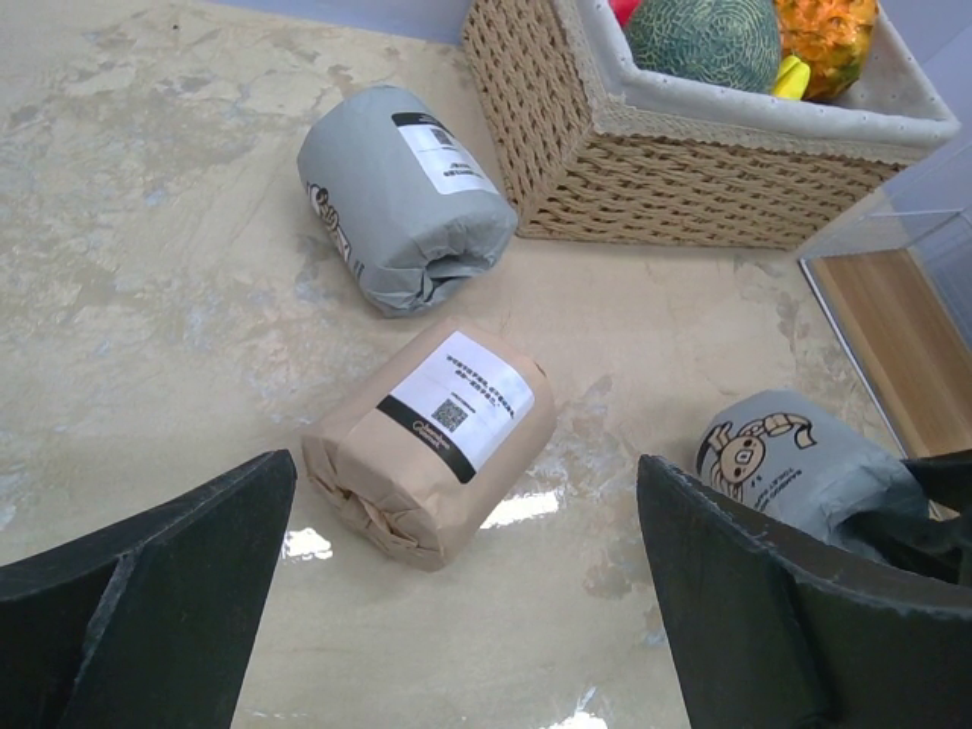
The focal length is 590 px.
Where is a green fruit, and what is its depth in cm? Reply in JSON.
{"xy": [710, 41], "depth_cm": 39.7}
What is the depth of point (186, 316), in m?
0.379
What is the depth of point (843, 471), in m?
0.335
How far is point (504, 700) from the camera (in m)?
0.357
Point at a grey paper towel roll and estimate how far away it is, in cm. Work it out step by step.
Position in the image: (416, 219)
Edges: (331, 112), (462, 282)
Size in pixels = √((462 − 331)² + (282 − 112)²) = 215 px
Real size ≈ 13.7 cm
Distance = focal length × real size / size in pixels = 590 × 13.7 / 215 = 37.6 cm
